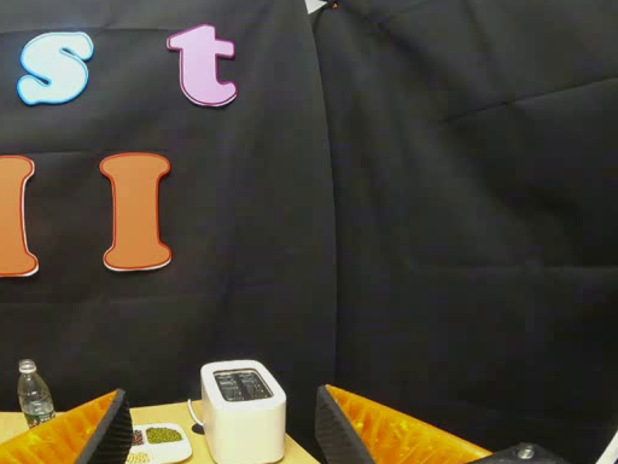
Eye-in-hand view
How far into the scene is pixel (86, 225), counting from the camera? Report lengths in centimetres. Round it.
I'd say 70 cm.
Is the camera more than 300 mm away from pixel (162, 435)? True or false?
True
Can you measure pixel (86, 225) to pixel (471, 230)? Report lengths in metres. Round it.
approx 0.76 m
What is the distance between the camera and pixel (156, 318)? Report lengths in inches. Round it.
About 31 in from the camera.
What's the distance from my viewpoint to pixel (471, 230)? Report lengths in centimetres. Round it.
Estimated at 68 cm.
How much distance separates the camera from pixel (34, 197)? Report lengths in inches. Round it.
25 in, roughly.
